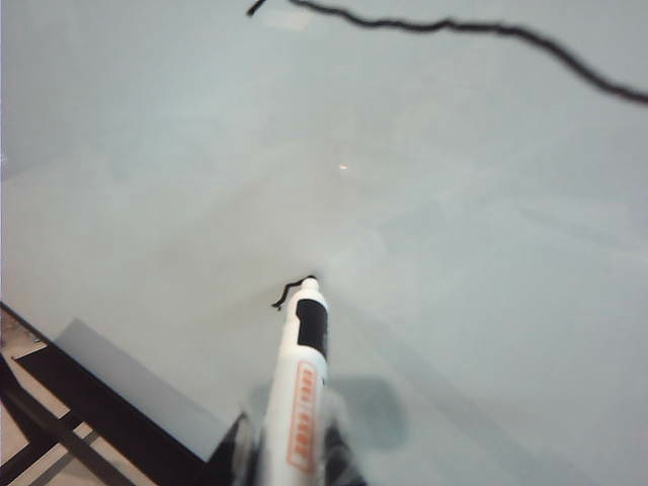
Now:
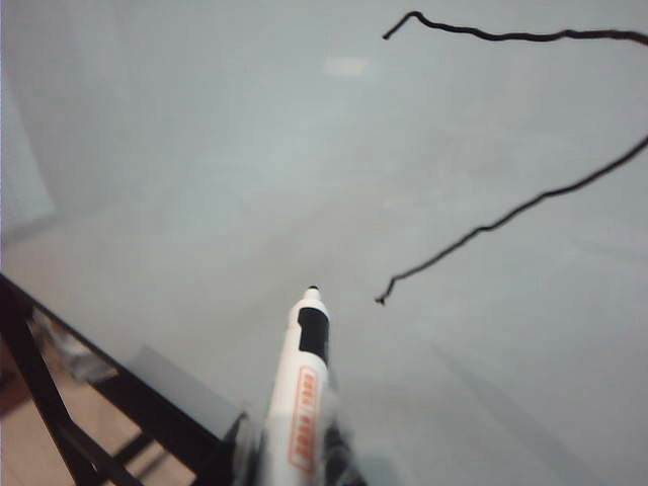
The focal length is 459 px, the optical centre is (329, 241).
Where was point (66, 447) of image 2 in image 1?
[16, 410]
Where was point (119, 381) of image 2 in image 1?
[45, 355]
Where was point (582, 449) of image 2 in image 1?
[484, 459]
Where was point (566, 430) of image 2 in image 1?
[469, 440]
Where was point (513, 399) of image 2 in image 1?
[418, 406]
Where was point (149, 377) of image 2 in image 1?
[77, 354]
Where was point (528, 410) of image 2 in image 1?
[432, 417]
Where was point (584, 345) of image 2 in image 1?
[486, 358]
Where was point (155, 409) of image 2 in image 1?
[84, 387]
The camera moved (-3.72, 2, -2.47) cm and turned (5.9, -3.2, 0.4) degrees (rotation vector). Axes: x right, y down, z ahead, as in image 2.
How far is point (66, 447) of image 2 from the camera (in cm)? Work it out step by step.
Same point in image 1: (16, 410)
Lens distortion: small
Corrected for the turn = (16, 410) rotated by (-5.9, 3.2, -0.4) degrees = (41, 461)
Parallax in x = 41 - 66 = -25 px
Pixels from centre = 41 - 329 = -288 px
Depth = (focal length * move right - pixels from centre * move ahead) / parallax = (459 * (-3.72) - (-288) * (-2.47)) / (-25) = (-1707.48 - 711.36) / (-25) = -2418.84 / (-25) = 96.8 cm
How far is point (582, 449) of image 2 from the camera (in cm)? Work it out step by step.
Same point in image 1: (484, 459)
Lens distortion: small
Corrected for the turn = (484, 459) rotated by (-5.9, 3.2, -0.4) degrees = (525, 524)
Parallax in y = 524 - 449 = 75 px
Pixels from centre = 524 - 241 = 283 px
Depth = (focal length * move down - pixels from centre * move ahead) / parallax = (459 * 2 - 283 * (-2.47)) / 75 = (918 - (-699.01)) / 75 = 1617.01 / 75 = 21.6 cm
